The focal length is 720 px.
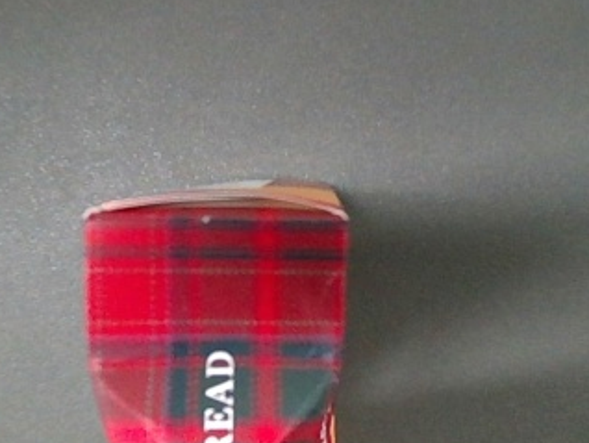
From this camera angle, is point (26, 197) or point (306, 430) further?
point (26, 197)

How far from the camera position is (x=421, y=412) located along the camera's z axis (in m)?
0.215

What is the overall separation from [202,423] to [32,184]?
0.436 ft

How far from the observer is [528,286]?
21.3 cm

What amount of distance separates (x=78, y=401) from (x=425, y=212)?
0.118m

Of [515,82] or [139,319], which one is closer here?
[139,319]

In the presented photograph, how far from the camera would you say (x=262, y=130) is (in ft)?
0.695

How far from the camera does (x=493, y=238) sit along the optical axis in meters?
0.212

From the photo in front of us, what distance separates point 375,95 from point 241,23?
0.147 ft

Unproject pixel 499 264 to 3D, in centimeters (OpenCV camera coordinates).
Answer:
(6.0, 1.3, 21.3)

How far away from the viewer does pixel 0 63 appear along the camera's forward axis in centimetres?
21.3

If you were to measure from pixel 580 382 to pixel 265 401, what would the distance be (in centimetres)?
14.0

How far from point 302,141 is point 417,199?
38 mm

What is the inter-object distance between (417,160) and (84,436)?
13.0 centimetres

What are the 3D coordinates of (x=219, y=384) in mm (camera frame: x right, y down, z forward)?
(-11, 24, 107)

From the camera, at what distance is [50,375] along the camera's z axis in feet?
0.710

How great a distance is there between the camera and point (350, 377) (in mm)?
214

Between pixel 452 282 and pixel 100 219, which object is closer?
pixel 100 219

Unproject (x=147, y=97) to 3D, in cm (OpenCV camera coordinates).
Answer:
(-4.4, -3.7, 21.2)

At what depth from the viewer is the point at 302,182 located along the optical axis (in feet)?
0.689

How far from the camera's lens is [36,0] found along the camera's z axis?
212 mm
